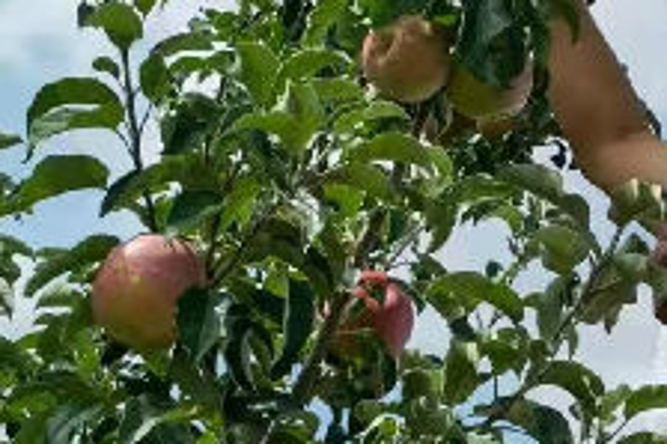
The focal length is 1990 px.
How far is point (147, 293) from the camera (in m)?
1.738
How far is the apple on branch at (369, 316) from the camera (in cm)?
184.6
